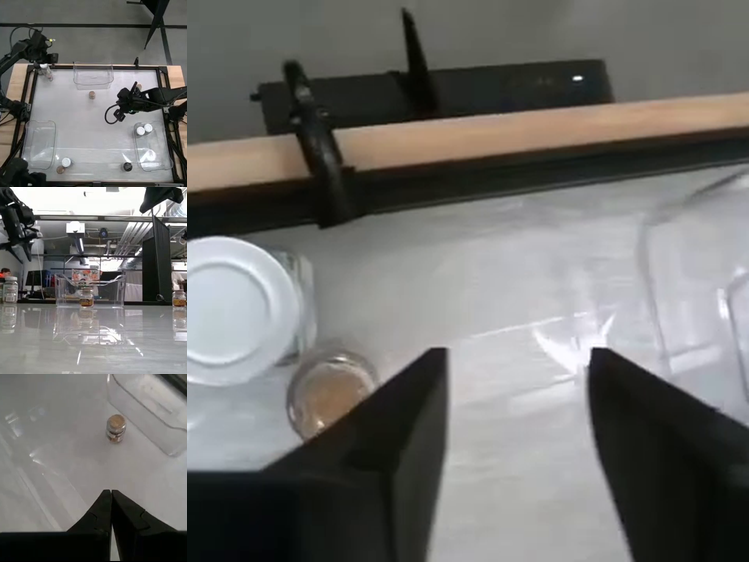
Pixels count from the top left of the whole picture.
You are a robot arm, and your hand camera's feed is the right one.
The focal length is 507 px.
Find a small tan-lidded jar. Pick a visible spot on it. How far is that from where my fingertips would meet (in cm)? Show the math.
Where the fingertips would meet: pixel (524, 373), depth ≈ 11.0 cm
Small tan-lidded jar: pixel (332, 392), depth ≈ 24.3 cm
Forward = object depth - fingertip depth = 24.3 - 11.0 = 13.3 cm
Right of the fingertips ≈ -8.0 cm
Down from the fingertips ≈ 3.3 cm
Total distance = √(forward² + right² + down²) = √(13.3² + (-8.0)² + 3.3²) = 15.9 cm
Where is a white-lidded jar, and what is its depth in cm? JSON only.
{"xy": [222, 308], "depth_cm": 14.4}
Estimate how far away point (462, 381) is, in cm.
28.0
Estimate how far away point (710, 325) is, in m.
0.319
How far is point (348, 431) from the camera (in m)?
0.067
